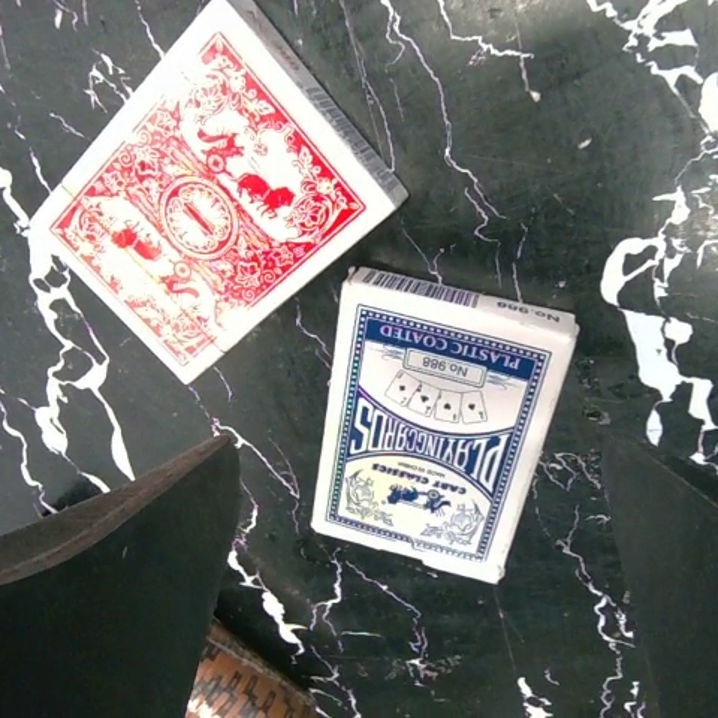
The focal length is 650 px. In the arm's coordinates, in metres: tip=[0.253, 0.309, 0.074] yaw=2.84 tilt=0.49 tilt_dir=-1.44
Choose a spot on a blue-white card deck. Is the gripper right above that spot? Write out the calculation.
Blue-white card deck: at (450, 355)
Going straight down, the gripper lands at: (453, 375)
Offset right in the picture ≈ -0.001 m
Offset up in the picture ≈ 0.006 m
Picture right, in the arm's axes = (cos(yaw), sin(yaw)) = (cos(2.84), sin(2.84)) = (-0.955, 0.297)
Picture up, in the arm's axes = (-sin(yaw), cos(yaw)) = (-0.297, -0.955)
Move = offset right * picture right + offset up * picture up = -0.001 * (-0.955, 0.297) + 0.006 * (-0.297, -0.955) = (-0.001, -0.006) m
Goal = tip + move = (0.253, 0.309) + (-0.001, -0.006) = (0.252, 0.303) m
Length of the move = sqrt((-0.001)^2 + (-0.006)^2) = 0.006 m
Lined up (within 0.02 m)? 0.006 < 0.02, so yes
